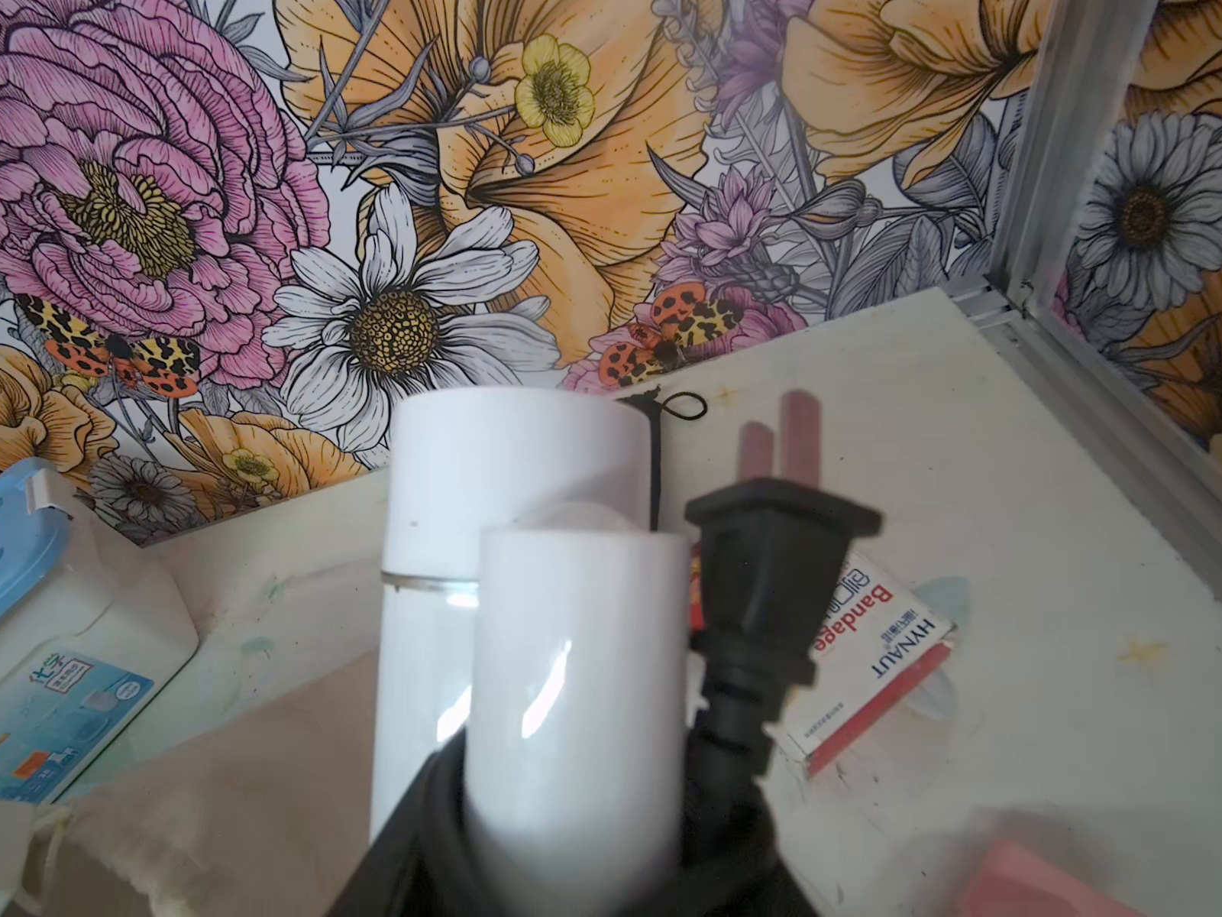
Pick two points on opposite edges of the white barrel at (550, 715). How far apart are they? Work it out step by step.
Actual size ≈ 3.0 cm
Edges: (471, 713), (684, 720)
Size in pixels = √((684 - 471)² + (720 - 713)²) = 213 px
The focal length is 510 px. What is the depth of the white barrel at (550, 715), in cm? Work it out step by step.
Depth = focal length × actual size / size in pixels = 510 × 3.0 / 213 = 7.2 cm
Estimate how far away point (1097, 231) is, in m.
0.395
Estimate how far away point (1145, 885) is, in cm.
22.5
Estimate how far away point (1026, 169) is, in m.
0.420
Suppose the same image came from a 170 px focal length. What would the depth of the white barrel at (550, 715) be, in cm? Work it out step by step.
Depth = focal length × actual size / size in pixels = 170 × 3.0 / 213 = 2.4 cm
